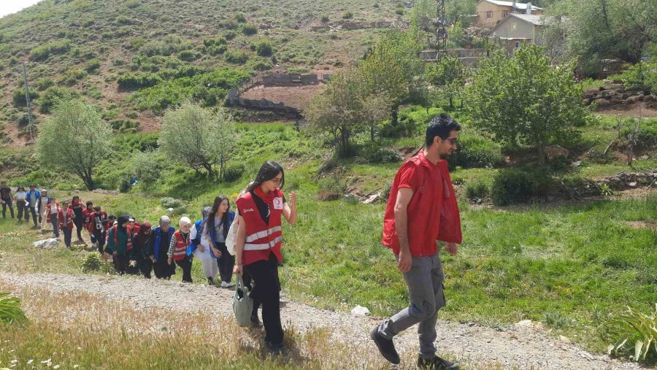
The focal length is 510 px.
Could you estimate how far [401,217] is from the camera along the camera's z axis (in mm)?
4555

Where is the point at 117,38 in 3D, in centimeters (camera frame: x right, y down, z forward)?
(-3081, -2139, 7444)

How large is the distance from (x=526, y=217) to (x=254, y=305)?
11.0m

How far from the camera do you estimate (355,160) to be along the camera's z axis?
2592 centimetres

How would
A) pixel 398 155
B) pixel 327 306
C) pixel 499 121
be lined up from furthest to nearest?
pixel 398 155, pixel 499 121, pixel 327 306

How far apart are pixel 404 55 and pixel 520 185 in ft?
66.5

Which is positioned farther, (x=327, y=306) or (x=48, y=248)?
(x=48, y=248)

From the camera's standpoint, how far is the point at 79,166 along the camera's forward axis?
118 ft

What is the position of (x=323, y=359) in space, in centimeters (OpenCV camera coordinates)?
(-5, 173, 506)

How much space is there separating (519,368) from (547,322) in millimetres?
2774

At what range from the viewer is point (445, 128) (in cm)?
471

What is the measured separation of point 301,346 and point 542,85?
16021mm

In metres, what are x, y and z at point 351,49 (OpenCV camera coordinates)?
(2.92, -17.25, 64.88)

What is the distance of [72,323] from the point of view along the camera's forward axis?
614 cm

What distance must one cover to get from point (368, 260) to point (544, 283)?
4.24m

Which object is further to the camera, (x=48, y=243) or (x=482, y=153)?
(x=482, y=153)

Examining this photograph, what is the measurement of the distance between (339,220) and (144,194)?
1931 cm

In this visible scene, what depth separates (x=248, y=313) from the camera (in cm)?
538

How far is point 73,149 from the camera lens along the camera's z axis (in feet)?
117

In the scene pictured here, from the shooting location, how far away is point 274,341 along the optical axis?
17.3 feet

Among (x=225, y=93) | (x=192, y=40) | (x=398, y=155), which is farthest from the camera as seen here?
(x=192, y=40)

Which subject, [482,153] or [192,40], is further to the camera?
[192,40]

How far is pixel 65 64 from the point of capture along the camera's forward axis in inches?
2618
